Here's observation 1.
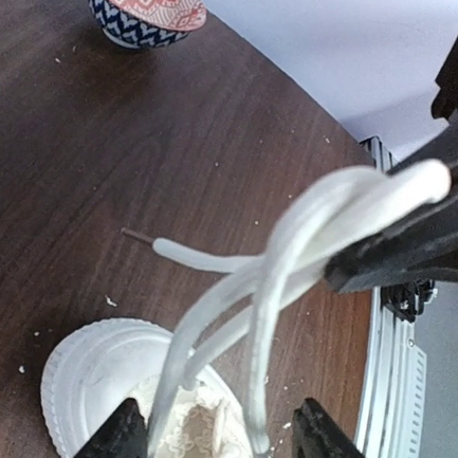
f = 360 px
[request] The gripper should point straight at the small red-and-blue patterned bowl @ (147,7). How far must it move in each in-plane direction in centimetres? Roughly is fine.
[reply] Left by 7 centimeters, up by 17 centimeters.
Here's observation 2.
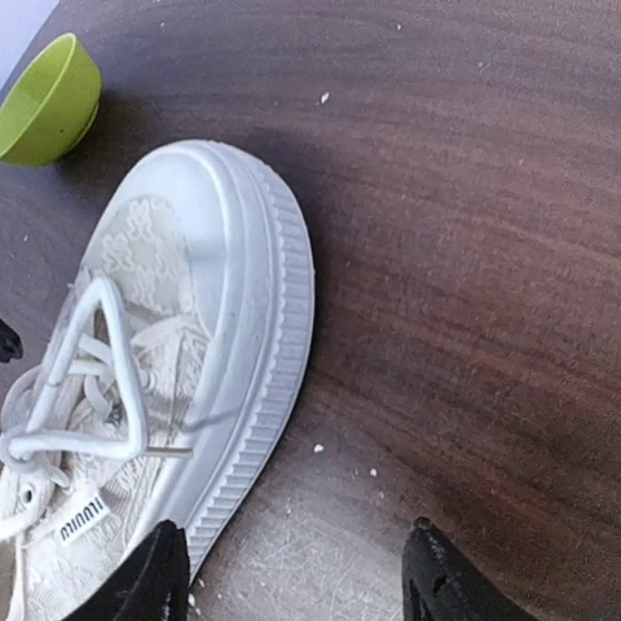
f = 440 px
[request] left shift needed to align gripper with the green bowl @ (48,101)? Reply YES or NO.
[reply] YES.
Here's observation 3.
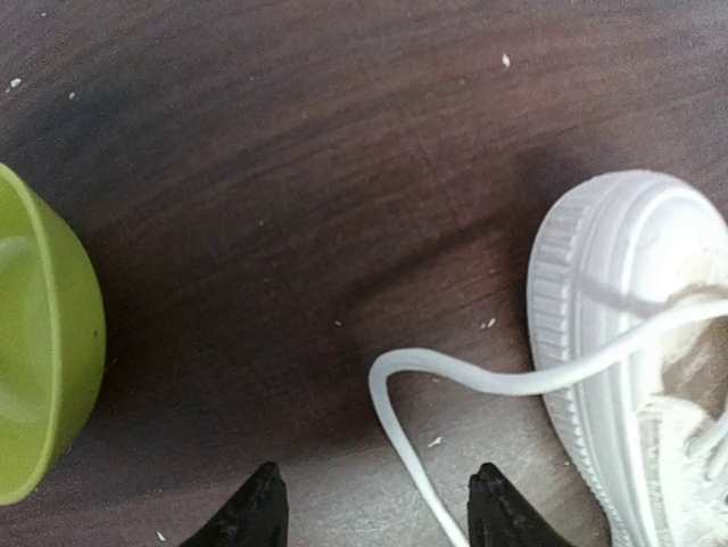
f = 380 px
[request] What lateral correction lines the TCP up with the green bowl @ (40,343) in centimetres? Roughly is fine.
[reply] Left by 13 centimeters.
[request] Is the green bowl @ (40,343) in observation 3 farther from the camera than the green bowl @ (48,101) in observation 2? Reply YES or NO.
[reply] NO.
